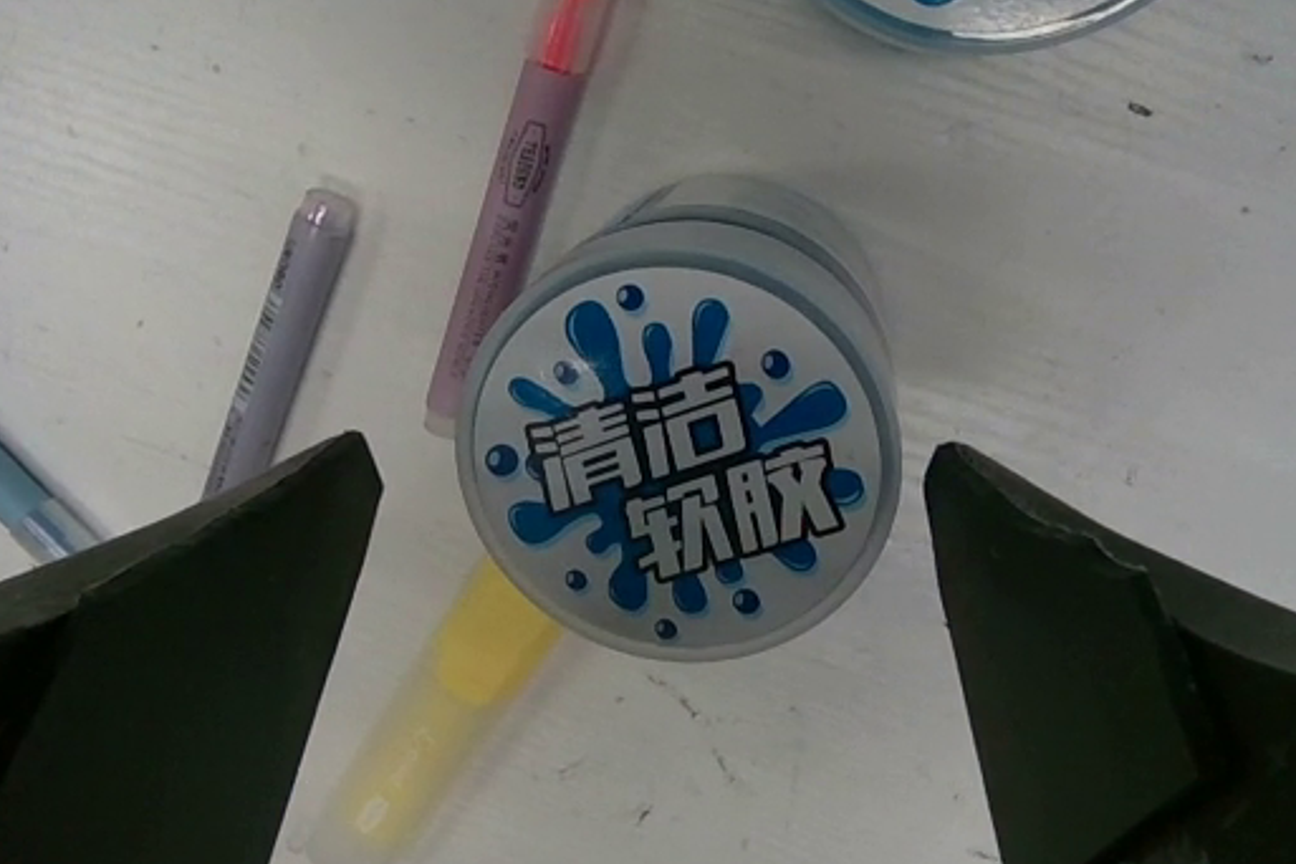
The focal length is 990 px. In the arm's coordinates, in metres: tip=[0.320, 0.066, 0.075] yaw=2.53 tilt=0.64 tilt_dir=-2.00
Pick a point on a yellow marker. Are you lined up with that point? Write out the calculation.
Yellow marker: at (425, 741)
Going straight down, the gripper lands at: (648, 460)
Error right in the picture ≈ -0.063 m
Error up in the picture ≈ -0.096 m
Picture right, in the arm's axes = (cos(yaw), sin(yaw)) = (cos(2.53), sin(2.53)) = (-0.819, 0.574)
Picture up, in the arm's axes = (-sin(yaw), cos(yaw)) = (-0.574, -0.819)
Move = error right · picture right + error up · picture up = -0.063 · (-0.819, 0.574) + (-0.096) · (-0.574, -0.819) = (0.107, 0.042) m
New position = tip + move = (0.320, 0.066) + (0.107, 0.042) = (0.427, 0.108) m
Length of the move = √(0.107² + 0.042²) = 0.115 m
Lined up (within 0.02 m)? 0.115 ≥ 0.02, so no
